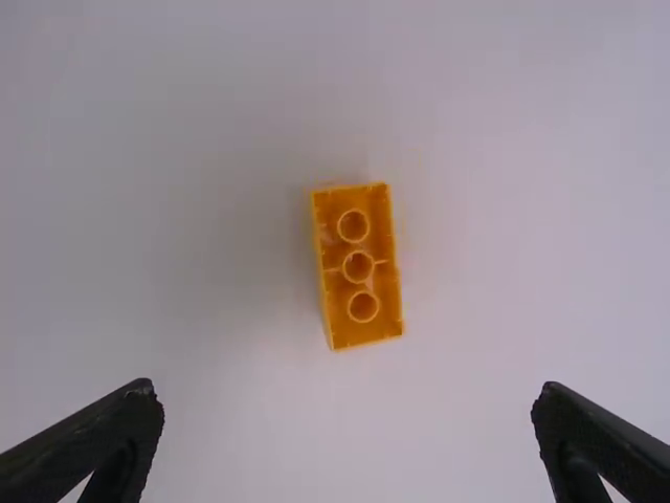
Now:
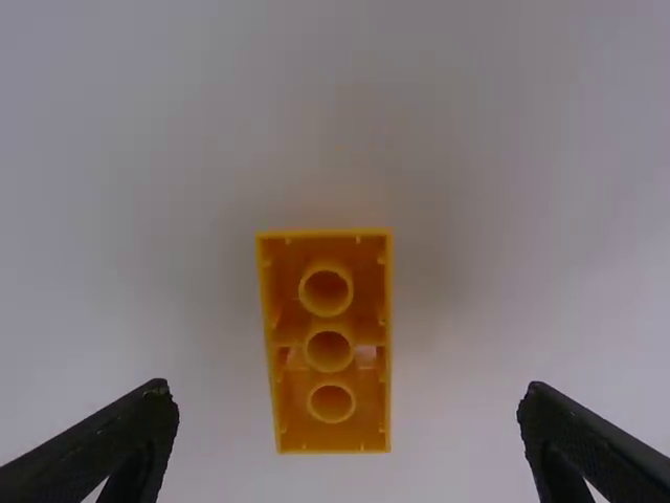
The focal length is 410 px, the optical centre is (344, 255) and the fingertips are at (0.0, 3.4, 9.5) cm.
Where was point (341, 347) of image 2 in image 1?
[366, 264]
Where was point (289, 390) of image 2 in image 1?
[334, 305]
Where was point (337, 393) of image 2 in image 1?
[367, 299]
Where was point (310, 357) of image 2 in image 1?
[347, 274]
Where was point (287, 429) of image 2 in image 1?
[336, 332]
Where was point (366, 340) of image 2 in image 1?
[381, 257]
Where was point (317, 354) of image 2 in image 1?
[351, 271]
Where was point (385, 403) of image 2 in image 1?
[397, 300]
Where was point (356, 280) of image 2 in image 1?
[371, 215]
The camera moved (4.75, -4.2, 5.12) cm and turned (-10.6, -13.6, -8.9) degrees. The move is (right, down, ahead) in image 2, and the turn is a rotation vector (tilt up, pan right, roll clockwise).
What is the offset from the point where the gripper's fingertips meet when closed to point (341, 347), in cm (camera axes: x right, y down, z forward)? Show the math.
Match in image 1: (366, 264)
Lens distortion: small
Corrected for the turn = (366, 264) rotated by (10.6, 13.6, 8.9) degrees = (472, 198)
Parallax in y = 198 − 347 = -149 px
Pixels from centre = 198 − 255 = -57 px
Depth = (focal length × move down − pixels from centre × move ahead) ÷ parallax = (410 × (-4.2) − (-57) × 5.12) ÷ (-149) = (-1722 − (-291.84)) ÷ (-149) = -1430.16 ÷ (-149) = 9.6 cm
Right of the camera = (x − centre x) × depth ÷ focal length = (341 − 344) × 9.6 ÷ 410 = -0.1 cm
Down from the camera = (y − centre y) × depth ÷ focal length = (347 − 255) × 9.6 ÷ 410 = 2.2 cm
Offset = (right, down, depth) − fingertips = (-0.1, 2.2, 9.6) − (0.0, 3.4, 9.5) = (-0.1, -1.2, 0.1) cm
Between the fingers? maybe
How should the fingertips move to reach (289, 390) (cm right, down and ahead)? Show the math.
Match in image 1: (334, 305)
Lens distortion: small
Corrected for the turn = (334, 305) rotated by (10.6, 13.6, 8.9) degrees = (430, 235)
Parallax in y = 235 − 390 = -155 px
Pixels from centre = 235 − 255 = -20 px
Depth = (focal length × move down − pixels from centre × move ahead) ÷ parallax = (410 × (-4.2) − (-20) × 5.12) ÷ (-155) = (-1722 − (-102.4)) ÷ (-155) = -1619.6 ÷ (-155) = 10.4 cm
Right of the camera = (x − centre x) × depth ÷ focal length = (289 − 344) × 10.4 ÷ 410 = -1.4 cm
Down from the camera = (y − centre y) × depth ÷ focal length = (390 − 255) × 10.4 ÷ 410 = 3.4 cm
Offset = (right, down, depth) − fingertips = (-1.4, 3.4, 10.4) − (0.0, 3.4, 9.5) = (-1.4, 0.0, 0.9) cm
Between the fingers? maybe
